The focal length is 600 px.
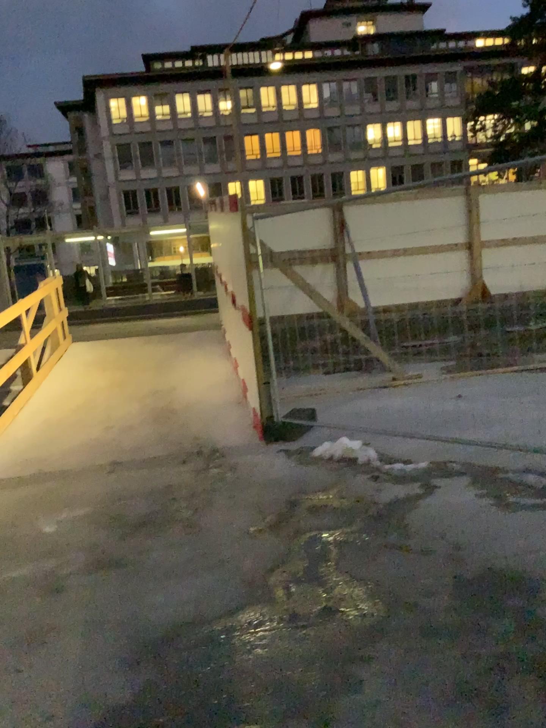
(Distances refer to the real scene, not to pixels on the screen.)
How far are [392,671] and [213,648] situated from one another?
0.73 metres

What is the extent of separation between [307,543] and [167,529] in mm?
905

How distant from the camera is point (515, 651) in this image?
2.22m

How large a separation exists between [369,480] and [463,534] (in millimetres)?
1009

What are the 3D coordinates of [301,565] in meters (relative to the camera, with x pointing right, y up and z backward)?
(0.15, -1.07, -3.06)

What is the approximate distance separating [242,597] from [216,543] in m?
0.63

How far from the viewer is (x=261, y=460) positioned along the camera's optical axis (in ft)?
15.6

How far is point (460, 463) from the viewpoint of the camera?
4227 millimetres

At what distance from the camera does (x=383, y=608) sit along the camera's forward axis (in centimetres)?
260

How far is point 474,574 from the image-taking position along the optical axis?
9.14 feet

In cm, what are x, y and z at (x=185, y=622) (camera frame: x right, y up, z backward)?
(-38, -118, -266)

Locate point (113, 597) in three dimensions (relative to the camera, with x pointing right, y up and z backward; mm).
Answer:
(-765, -1168, -2916)

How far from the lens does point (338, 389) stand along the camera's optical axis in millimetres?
4973

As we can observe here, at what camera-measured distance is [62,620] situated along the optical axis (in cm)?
276

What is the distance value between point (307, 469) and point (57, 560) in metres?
1.87

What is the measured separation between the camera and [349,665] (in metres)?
2.26

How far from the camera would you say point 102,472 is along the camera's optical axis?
4852 mm
